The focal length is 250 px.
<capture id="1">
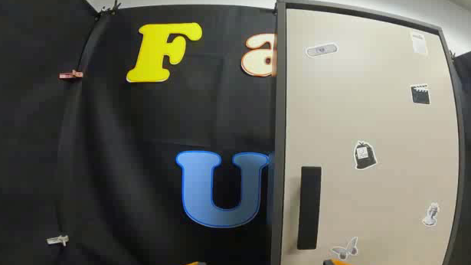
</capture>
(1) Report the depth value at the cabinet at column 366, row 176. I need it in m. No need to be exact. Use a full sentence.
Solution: In camera coordinates, the cabinet at column 366, row 176 has a depth of 0.36 metres.
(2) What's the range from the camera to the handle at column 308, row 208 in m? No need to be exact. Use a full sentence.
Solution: Seen from the camera, the handle at column 308, row 208 lies at a depth of 0.33 metres.
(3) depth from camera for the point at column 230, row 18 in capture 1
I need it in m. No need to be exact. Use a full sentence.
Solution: The camera depth at the point at column 230, row 18 in capture 1 is 0.96 metres.
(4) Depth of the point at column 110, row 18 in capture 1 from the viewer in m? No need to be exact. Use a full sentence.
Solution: The depth of the point at column 110, row 18 in capture 1 is 0.90 metres.
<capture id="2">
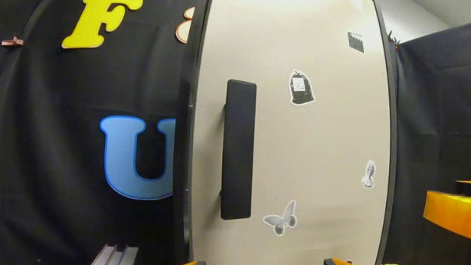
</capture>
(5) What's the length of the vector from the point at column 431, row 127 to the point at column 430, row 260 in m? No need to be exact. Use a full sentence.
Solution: The point at column 431, row 127 and the point at column 430, row 260 sit about 0.81 metres from each other.
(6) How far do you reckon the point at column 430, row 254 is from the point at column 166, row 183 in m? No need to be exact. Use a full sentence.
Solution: The 3D distance between the point at column 430, row 254 and the point at column 166, row 183 comes to 1.31 metres.
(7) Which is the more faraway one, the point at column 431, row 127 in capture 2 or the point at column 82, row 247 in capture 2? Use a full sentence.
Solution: Checking the point at column 431, row 127 in capture 2 against the point at column 82, row 247 in capture 2, the farther from the camera turns out to be the point at column 431, row 127 in capture 2.
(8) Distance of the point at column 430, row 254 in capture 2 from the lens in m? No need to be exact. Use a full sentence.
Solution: Measured from the camera, the point at column 430, row 254 in capture 2 is 0.80 metres away.
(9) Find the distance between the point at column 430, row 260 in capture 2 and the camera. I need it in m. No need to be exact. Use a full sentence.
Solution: Looking through the camera, the point at column 430, row 260 in capture 2 is about 0.78 metres away.
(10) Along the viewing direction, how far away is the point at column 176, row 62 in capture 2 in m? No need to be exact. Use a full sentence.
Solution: The point at column 176, row 62 in capture 2 lies at roughly 0.83 metres from the camera.
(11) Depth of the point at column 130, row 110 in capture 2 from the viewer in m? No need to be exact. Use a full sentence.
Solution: The distance between the lens and the point at column 130, row 110 in capture 2 is 0.76 metres.
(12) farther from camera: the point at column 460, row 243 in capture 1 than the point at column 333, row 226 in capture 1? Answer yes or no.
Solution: Yes
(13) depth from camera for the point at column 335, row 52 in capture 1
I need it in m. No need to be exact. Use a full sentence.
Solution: The point at column 335, row 52 in capture 1 has a depth from the camera of 0.39 metres.
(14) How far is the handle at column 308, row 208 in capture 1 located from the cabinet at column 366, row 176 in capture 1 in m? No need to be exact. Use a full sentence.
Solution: Measured point to point, the handle at column 308, row 208 in capture 1 and the cabinet at column 366, row 176 in capture 1 are 0.12 metres apart.
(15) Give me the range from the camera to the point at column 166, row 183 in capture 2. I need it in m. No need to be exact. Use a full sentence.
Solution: The image puts the point at column 166, row 183 in capture 2 at a depth of 0.75 metres.
